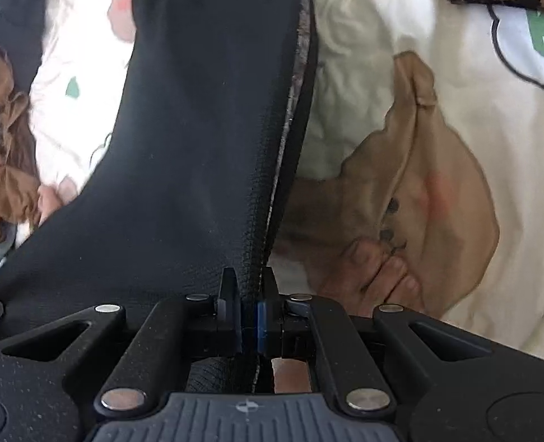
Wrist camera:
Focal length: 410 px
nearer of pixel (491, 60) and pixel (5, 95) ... pixel (491, 60)
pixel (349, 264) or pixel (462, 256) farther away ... pixel (349, 264)
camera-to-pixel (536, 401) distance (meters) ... 0.050
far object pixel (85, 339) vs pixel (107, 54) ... pixel (107, 54)
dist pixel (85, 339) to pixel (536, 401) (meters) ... 0.077
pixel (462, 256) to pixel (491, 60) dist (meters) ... 0.136
